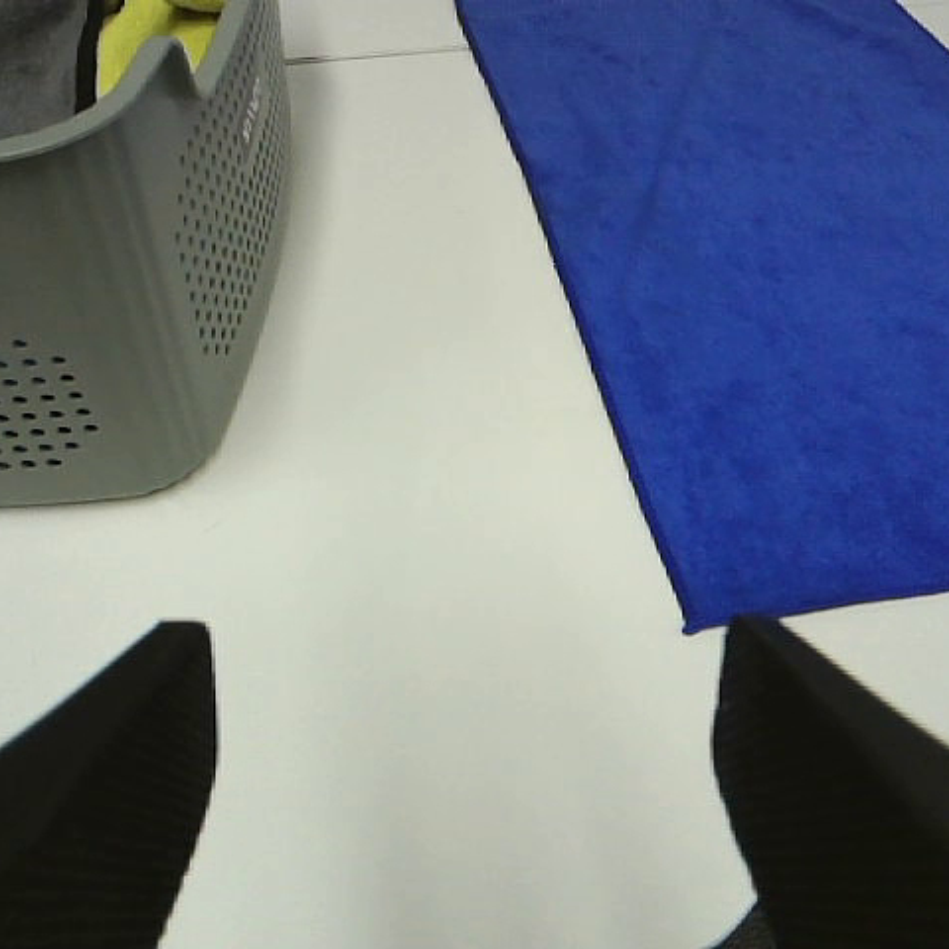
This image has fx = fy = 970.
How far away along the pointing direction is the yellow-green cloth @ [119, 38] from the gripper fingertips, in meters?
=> ~0.397 m
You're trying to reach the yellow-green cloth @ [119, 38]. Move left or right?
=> left
